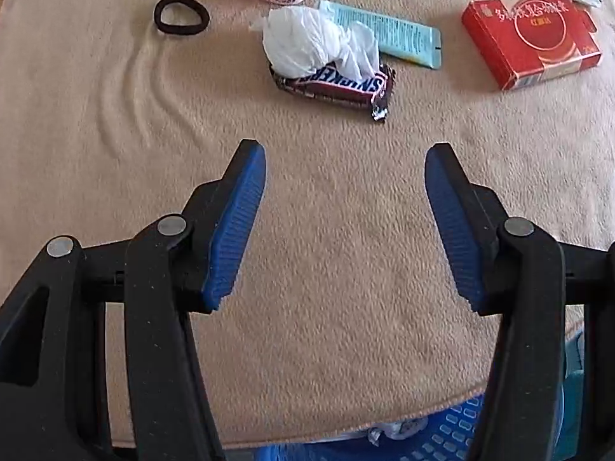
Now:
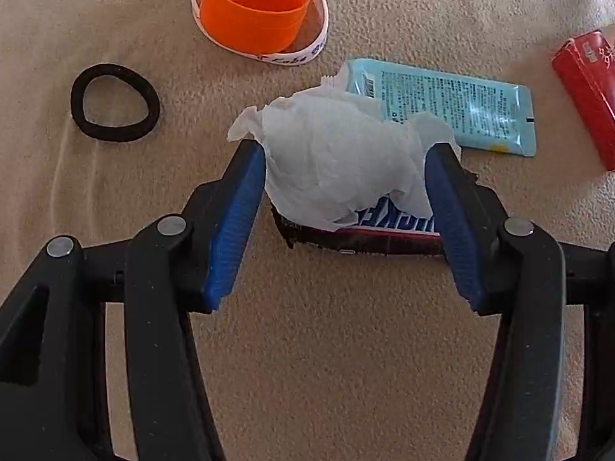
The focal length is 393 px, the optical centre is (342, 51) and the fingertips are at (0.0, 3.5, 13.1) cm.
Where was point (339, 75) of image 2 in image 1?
[313, 6]
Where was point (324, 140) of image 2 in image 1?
[301, 26]
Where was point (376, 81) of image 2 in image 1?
[335, 12]
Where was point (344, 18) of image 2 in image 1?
out of view
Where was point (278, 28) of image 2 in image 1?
out of view
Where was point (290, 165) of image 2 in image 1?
[280, 35]
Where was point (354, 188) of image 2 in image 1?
[316, 52]
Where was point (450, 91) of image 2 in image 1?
[381, 23]
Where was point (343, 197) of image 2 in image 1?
[309, 53]
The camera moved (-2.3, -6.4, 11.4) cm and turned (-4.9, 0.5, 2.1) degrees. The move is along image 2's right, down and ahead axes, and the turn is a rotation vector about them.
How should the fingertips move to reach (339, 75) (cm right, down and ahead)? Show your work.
Same point in image 1: (313, 6)
Lens distortion: small
Without the rotation = (313, 6) rotated by (4.9, -0.5, -2.1) degrees = (307, -27)
Shift in y = -27 - 75 = -102 px
Pixels from centre = -27 - 51 = -78 px
Depth = (focal length · move down - pixels from centre · move ahead) / shift = (393 · (-6.4) - (-78) · 11.4) / (-102) = (-2515.2 - (-889.2)) / (-102) = -1626 / (-102) = 15.9 cm
Right of the camera = (x - centre x) · depth / focal length = (339 - 342) · 15.9 / 393 = -0.1 cm
Down from the camera = (y - centre y) · depth / focal length = (75 - 51) · 15.9 / 393 = 1.0 cm
Offset = (right, down, depth) - fingertips = (-0.1, 1.0, 15.9) - (0.0, 3.5, 13.1) = (-0.1, -2.5, 2.8) cm
Is that point where the fingertips would close? no
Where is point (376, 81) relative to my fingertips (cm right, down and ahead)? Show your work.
Same point in image 1: (335, 12)
Lens distortion: small
Without the rotation = (335, 12) rotated by (4.9, -0.5, -2.1) degrees = (329, -22)
Shift in y = -22 - 81 = -103 px
Pixels from centre = -22 - 51 = -73 px
Depth = (focal length · move down - pixels from centre · move ahead) / shift = (393 · (-6.4) - (-73) · 11.4) / (-103) = (-2515.2 - (-832.2)) / (-103) = -1683 / (-103) = 16.3 cm
Right of the camera = (x - centre x) · depth / focal length = (376 - 342) · 16.3 / 393 = 1.4 cm
Down from the camera = (y - centre y) · depth / focal length = (81 - 51) · 16.3 / 393 = 1.2 cm
Offset = (right, down, depth) - fingertips = (1.4, 1.2, 16.3) - (0.0, 3.5, 13.1) = (1.4, -2.3, 3.2) cm
Is that point where the fingertips would close? no
